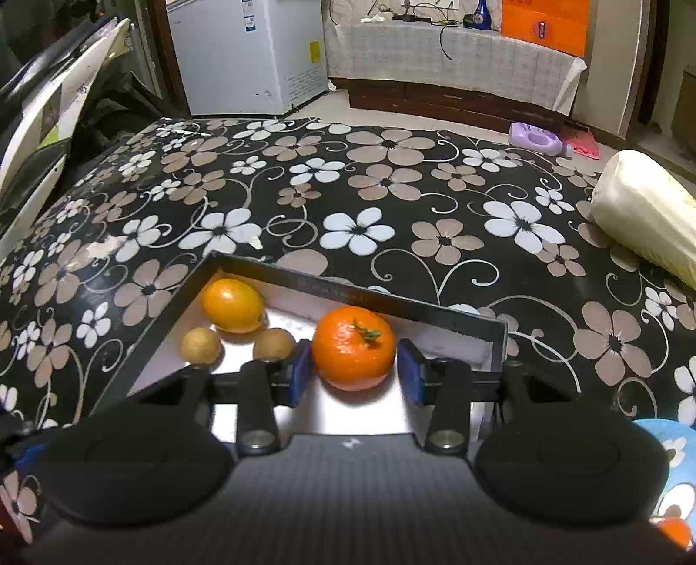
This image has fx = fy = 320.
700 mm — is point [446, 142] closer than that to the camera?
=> Yes.
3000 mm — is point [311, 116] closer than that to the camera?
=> Yes.
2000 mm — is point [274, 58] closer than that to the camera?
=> Yes.
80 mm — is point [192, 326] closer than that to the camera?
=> No.
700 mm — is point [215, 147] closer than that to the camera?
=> Yes.
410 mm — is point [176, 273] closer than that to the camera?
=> Yes.
